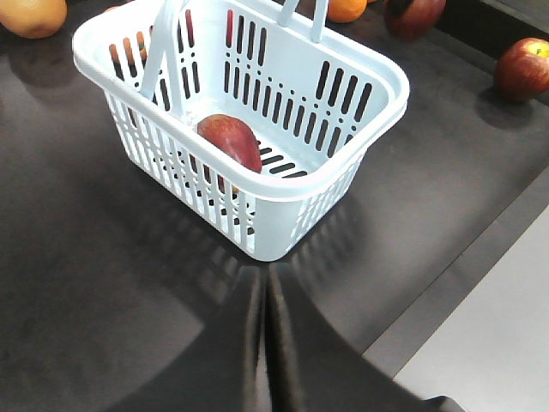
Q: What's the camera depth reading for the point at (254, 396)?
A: 6.3 cm
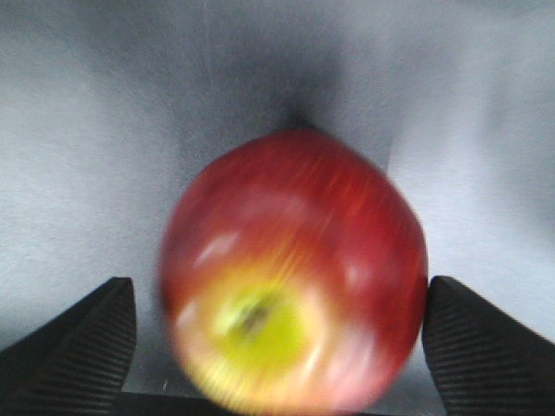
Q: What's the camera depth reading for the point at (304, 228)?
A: 10.2 cm
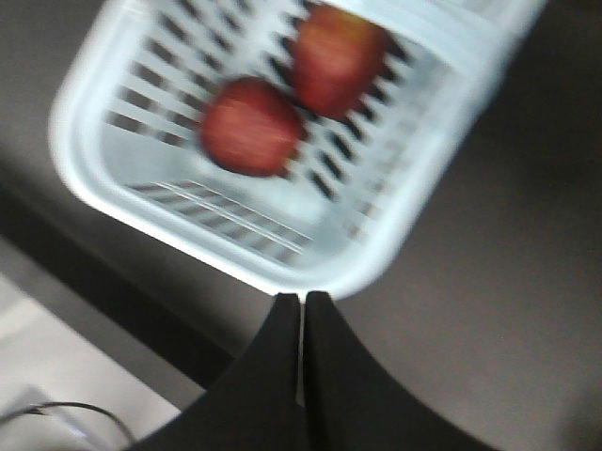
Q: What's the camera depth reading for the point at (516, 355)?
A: 38.1 cm
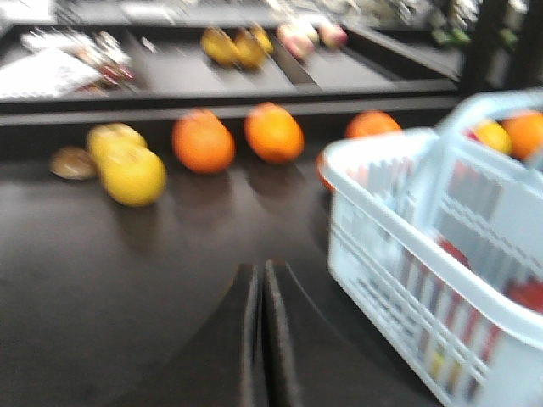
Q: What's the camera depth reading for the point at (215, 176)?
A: 69.5 cm
